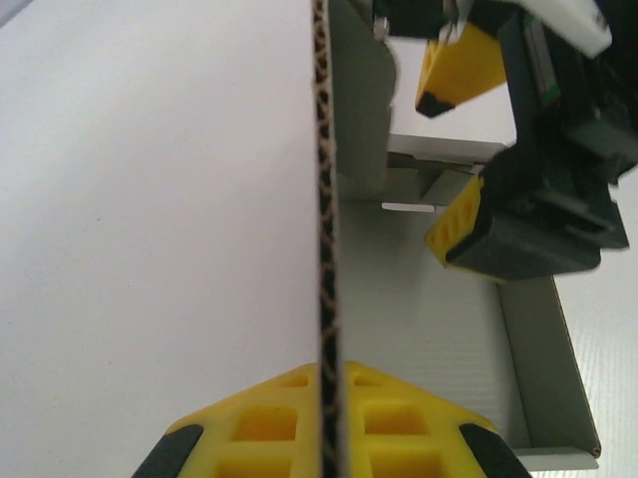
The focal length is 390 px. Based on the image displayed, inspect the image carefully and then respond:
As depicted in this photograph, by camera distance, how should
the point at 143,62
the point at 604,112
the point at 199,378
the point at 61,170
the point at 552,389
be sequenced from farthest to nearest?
the point at 143,62
the point at 61,170
the point at 199,378
the point at 552,389
the point at 604,112

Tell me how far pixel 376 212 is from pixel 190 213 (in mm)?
127

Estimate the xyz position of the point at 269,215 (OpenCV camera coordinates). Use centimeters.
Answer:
(-3.2, -1.6, 27.1)

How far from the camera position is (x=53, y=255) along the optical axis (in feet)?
0.833

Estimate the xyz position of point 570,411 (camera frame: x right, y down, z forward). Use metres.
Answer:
(0.117, 0.080, 0.178)

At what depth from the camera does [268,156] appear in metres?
0.293

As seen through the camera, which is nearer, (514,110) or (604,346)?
(514,110)

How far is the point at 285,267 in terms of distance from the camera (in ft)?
0.832

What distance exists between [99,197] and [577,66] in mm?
282

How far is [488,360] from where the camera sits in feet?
0.713

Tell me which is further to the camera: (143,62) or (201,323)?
(143,62)

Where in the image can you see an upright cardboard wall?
[321, 179]

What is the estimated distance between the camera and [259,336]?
0.234 m

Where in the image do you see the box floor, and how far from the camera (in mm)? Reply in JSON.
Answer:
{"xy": [439, 329], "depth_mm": 222}

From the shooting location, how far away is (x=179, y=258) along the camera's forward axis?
25.5 centimetres

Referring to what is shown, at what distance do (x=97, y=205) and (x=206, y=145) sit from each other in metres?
0.088

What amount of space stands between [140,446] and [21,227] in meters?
0.169

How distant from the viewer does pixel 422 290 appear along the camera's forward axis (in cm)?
22.9

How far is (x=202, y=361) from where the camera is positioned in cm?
22.6
